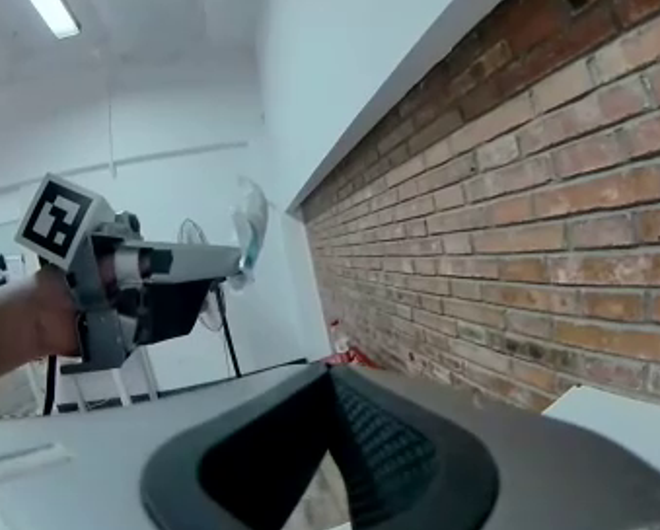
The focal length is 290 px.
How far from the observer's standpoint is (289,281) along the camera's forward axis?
8.573 ft

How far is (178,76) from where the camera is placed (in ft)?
7.537

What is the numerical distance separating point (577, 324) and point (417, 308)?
0.570m

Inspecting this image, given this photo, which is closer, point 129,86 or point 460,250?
point 460,250

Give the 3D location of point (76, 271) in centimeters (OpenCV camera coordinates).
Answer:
(-19.0, 1.1, 18.3)

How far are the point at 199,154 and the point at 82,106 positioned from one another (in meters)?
1.362

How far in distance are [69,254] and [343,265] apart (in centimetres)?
156.0

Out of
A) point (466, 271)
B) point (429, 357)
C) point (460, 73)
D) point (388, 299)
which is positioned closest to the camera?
point (460, 73)

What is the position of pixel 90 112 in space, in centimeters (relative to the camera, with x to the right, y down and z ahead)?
(-231.7, -138.6, 211.0)

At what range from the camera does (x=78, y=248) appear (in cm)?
18.1

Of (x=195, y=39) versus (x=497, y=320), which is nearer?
(x=497, y=320)

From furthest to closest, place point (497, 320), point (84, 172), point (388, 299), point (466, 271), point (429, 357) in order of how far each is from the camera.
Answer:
point (84, 172), point (388, 299), point (429, 357), point (466, 271), point (497, 320)

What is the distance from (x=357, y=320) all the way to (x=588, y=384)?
126.9cm

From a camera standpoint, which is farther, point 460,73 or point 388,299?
point 388,299

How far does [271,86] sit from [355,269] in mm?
1534

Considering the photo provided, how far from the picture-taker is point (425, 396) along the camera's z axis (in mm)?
88

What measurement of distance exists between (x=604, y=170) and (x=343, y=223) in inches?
50.16

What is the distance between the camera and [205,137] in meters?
2.397

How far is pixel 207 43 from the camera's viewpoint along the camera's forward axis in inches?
89.57

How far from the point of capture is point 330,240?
6.161ft

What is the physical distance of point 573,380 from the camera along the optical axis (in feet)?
1.480

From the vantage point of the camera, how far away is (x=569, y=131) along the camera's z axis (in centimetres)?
36.0

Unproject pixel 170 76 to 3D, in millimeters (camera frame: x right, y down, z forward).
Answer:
(-1567, -1772, 2277)
